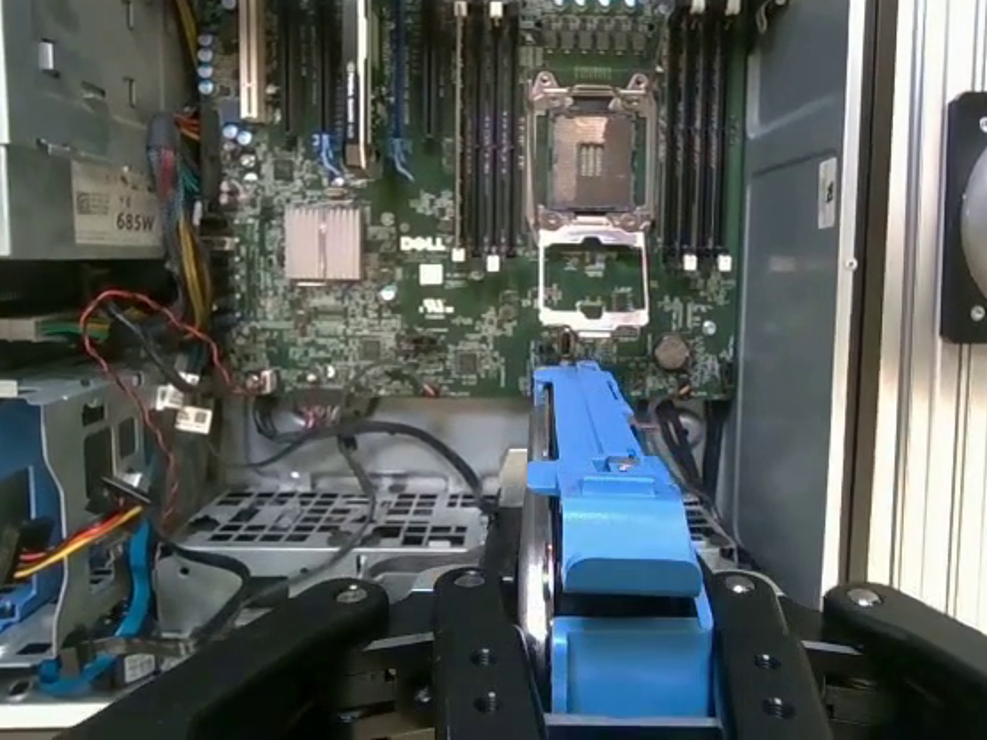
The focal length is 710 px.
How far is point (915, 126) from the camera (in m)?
0.456
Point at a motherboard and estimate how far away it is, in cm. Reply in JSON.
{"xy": [492, 155], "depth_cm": 41.7}
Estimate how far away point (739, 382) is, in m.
0.437
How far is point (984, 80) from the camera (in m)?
0.452
